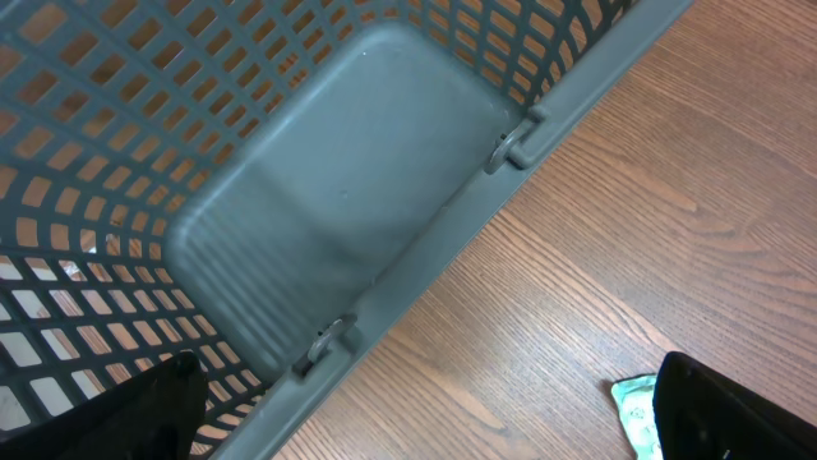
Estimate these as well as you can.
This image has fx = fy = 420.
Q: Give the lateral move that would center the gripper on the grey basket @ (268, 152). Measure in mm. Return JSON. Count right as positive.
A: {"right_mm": -155}
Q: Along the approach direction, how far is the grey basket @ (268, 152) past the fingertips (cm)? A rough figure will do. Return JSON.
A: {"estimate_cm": 37}
